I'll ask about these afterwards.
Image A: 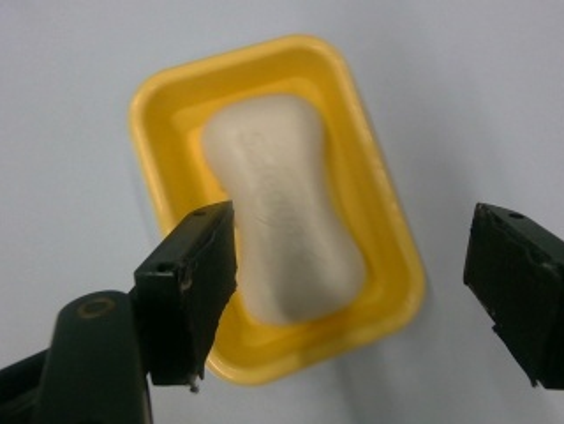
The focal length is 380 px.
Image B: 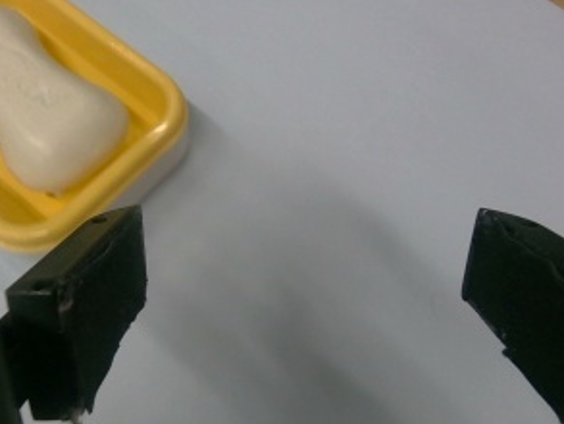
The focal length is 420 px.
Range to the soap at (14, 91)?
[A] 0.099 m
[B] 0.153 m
B

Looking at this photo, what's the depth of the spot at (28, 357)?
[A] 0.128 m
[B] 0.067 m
B

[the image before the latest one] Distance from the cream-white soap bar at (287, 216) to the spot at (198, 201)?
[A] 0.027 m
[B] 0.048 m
B

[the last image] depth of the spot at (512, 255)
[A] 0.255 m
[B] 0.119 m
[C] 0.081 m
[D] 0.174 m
C

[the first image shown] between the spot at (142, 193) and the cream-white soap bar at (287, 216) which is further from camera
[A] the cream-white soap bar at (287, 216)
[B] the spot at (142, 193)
B

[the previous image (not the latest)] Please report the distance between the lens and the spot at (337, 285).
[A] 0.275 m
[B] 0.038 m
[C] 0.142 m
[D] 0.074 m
C

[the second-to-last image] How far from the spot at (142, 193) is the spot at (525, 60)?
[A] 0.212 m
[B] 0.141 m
A

